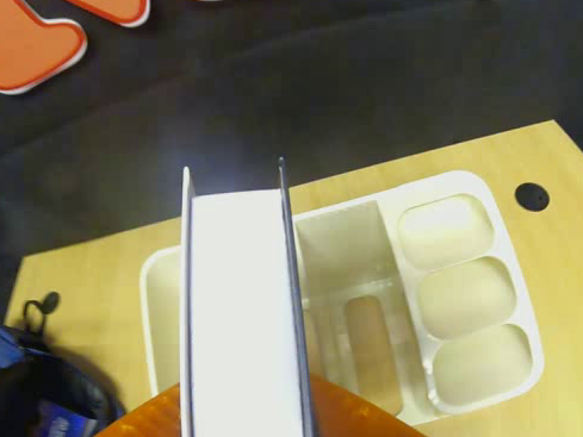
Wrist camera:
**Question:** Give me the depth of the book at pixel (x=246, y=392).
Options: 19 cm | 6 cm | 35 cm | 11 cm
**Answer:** 11 cm

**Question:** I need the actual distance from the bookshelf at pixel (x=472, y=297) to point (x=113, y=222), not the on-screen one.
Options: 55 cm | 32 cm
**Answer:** 55 cm

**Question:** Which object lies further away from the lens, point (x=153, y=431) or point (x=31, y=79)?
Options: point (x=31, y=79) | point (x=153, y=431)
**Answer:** point (x=31, y=79)

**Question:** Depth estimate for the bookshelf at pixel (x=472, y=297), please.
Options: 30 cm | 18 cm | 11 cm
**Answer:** 30 cm

